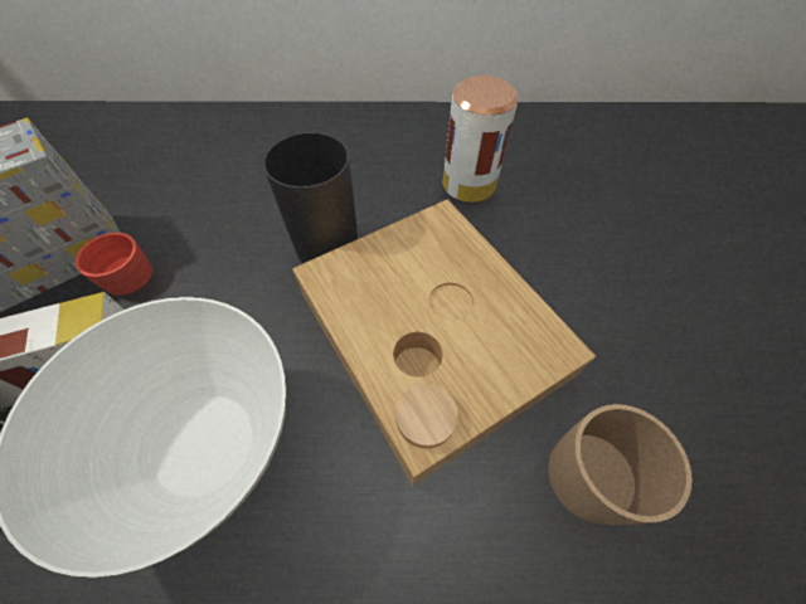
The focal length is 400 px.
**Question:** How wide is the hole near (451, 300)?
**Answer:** approximately 41 mm

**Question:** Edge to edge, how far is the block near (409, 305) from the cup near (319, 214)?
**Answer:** approximately 8 mm

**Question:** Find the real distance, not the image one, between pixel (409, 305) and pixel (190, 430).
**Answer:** approximately 215 mm

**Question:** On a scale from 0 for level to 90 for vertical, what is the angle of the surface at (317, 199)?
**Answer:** approximately 90 deg

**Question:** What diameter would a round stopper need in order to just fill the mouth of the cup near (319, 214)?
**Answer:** approximately 72 mm

